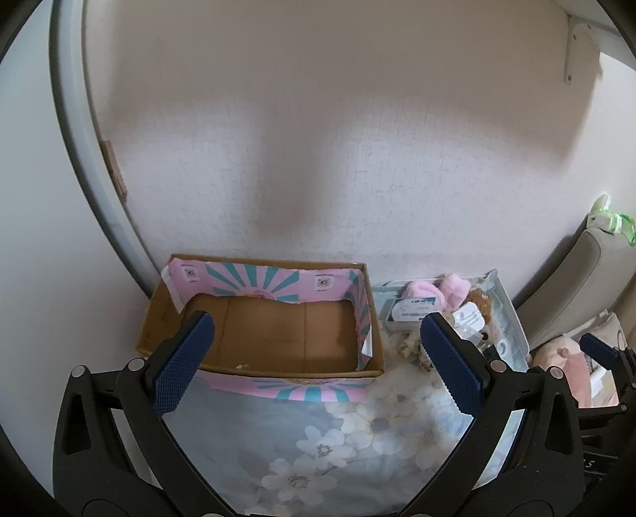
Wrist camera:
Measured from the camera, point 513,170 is 28 centimeters away.
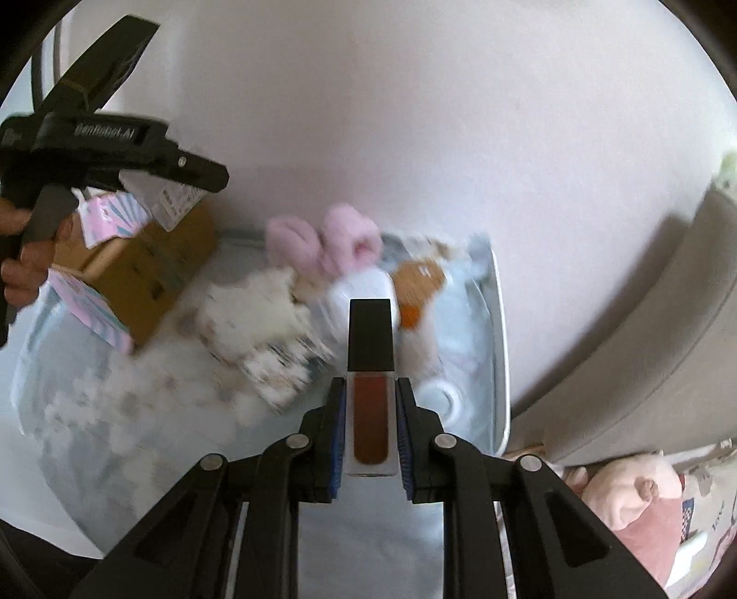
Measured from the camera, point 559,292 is 28 centimeters away.
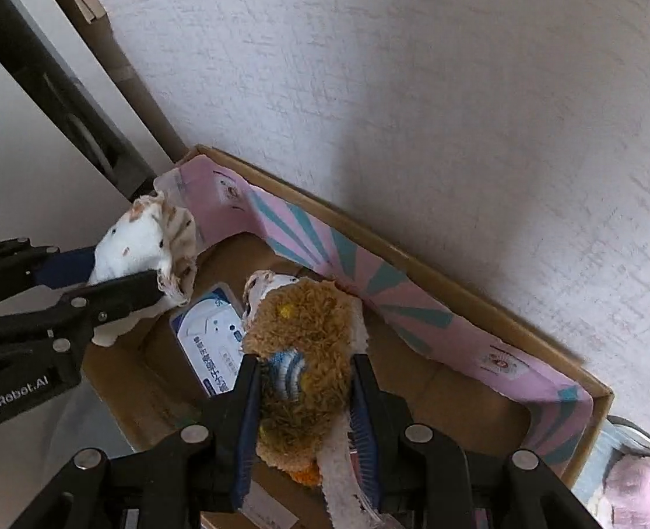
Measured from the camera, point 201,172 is 27 centimeters away.
